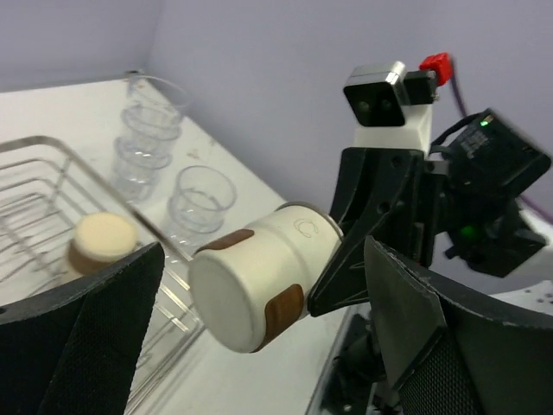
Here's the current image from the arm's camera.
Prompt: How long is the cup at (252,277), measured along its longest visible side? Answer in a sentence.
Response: Taking its longest dimension, the cup at (252,277) measures about 10.1 cm.

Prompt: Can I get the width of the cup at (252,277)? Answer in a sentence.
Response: The true width of the cup at (252,277) is 6.6 cm.

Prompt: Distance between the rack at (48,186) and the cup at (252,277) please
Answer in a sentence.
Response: distance from the rack at (48,186) to the cup at (252,277) is roughly 44.9 cm

